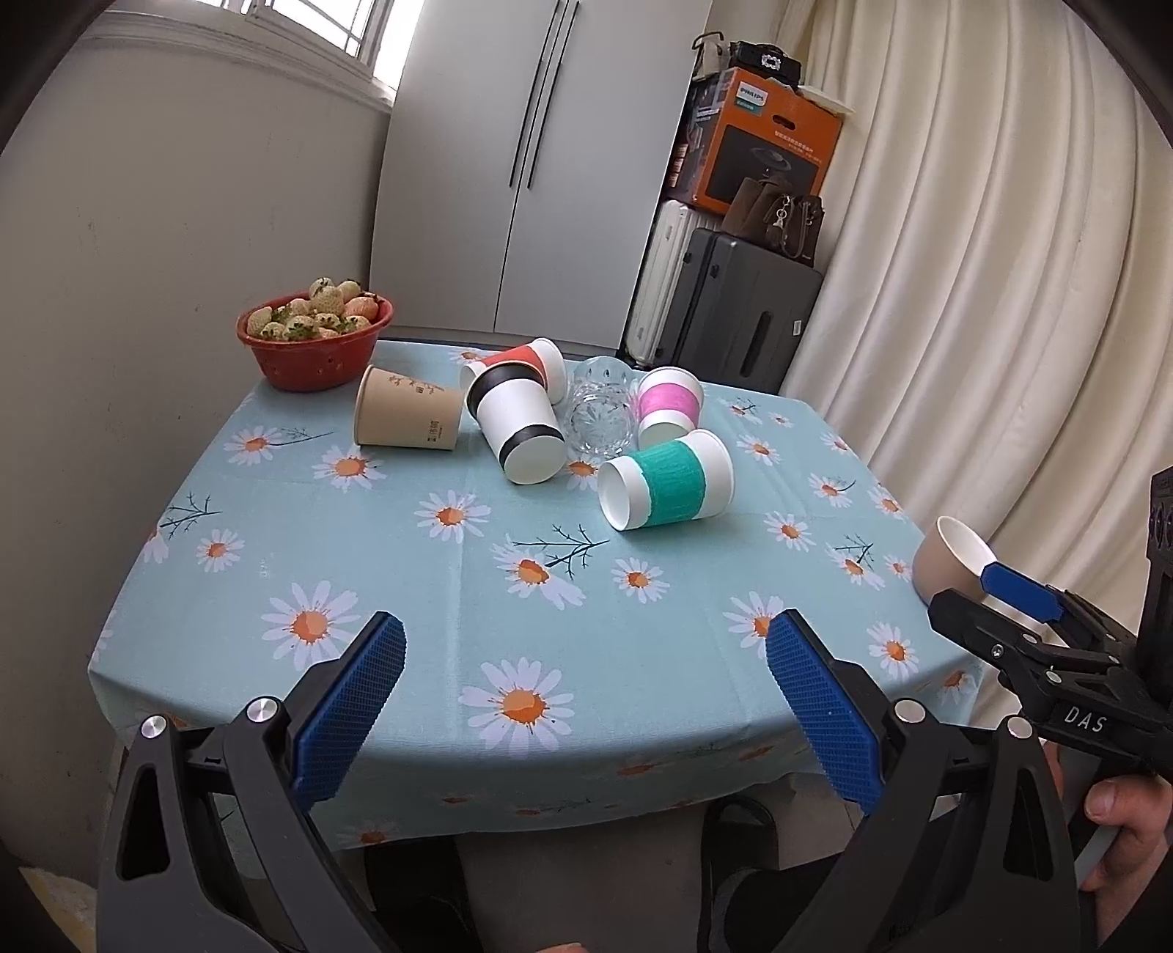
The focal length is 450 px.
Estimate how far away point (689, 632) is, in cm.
28.8
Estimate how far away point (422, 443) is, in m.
0.360
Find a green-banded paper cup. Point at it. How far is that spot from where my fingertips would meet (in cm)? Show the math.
Where the fingertips would meet: pixel (588, 608), depth ~ 13.1 cm
Green-banded paper cup: pixel (674, 481), depth ~ 33.0 cm
Ahead = object depth - fingertip depth = 33.0 - 13.1 = 19.9 cm
Right of the fingertips ~ 6.2 cm
Down from the fingertips ~ -4.2 cm
Straight-line distance = sqrt(ahead**2 + right**2 + down**2) = sqrt(19.9**2 + 6.2**2 + (-4.2)**2) = 21.3 cm
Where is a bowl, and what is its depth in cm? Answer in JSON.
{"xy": [291, 365], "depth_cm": 36.5}
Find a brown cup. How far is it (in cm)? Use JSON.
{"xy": [396, 411], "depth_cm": 33.5}
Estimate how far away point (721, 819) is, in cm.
49.9
